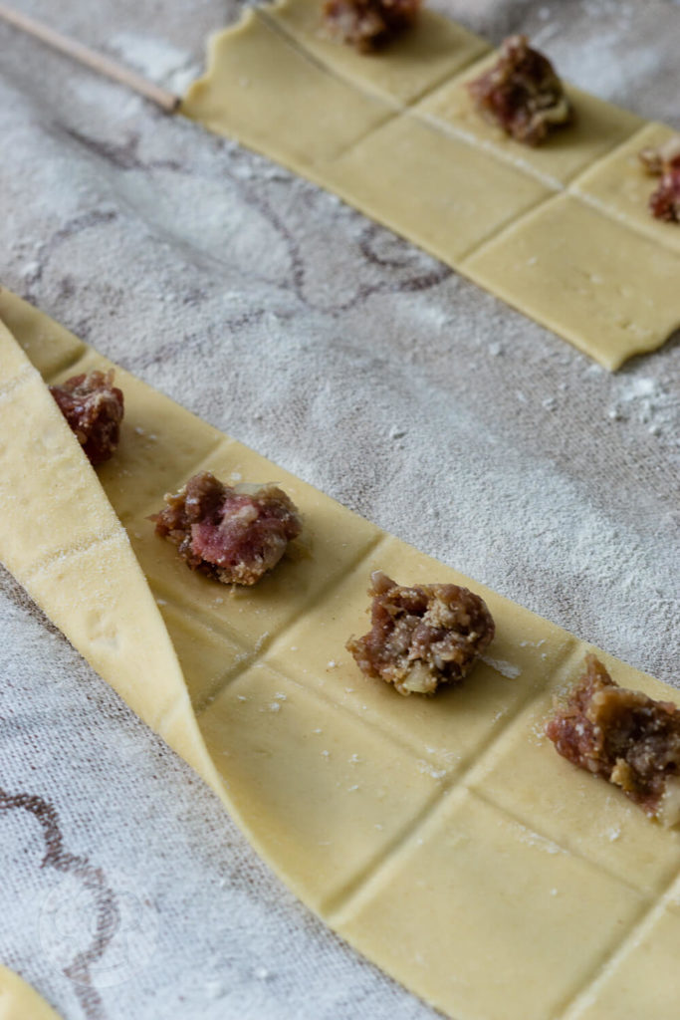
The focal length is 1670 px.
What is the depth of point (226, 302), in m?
0.363
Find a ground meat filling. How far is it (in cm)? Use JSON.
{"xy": [228, 528], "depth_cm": 30.3}
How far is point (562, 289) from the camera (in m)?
0.371
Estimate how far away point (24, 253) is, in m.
0.375
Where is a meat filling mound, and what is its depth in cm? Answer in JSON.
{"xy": [421, 635], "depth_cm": 28.8}
